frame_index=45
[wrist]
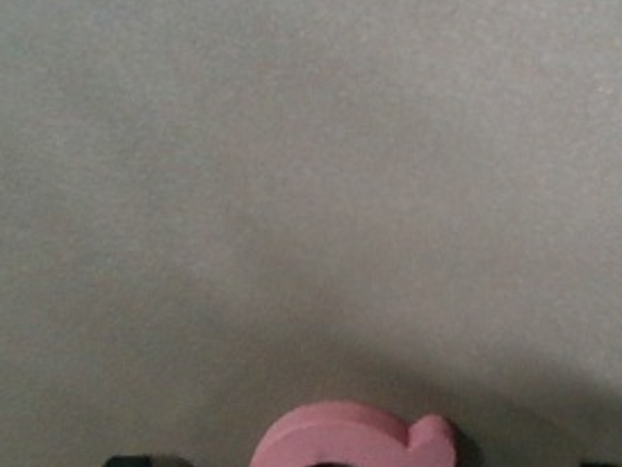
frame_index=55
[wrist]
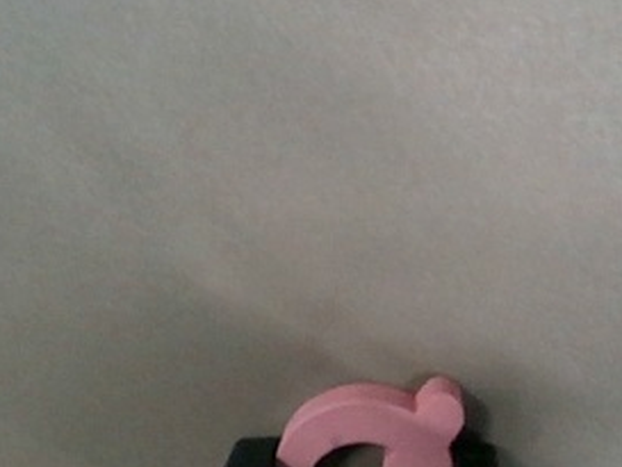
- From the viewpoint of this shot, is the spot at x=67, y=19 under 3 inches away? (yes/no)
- No
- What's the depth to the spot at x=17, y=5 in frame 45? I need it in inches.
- Around 5.7 inches
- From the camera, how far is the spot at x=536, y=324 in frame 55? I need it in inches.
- Around 5.8 inches
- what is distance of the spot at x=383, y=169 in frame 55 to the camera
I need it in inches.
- Around 5.7 inches
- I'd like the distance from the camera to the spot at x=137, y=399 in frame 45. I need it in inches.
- Around 6.2 inches
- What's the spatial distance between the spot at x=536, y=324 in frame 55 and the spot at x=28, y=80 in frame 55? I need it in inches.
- Around 3.7 inches
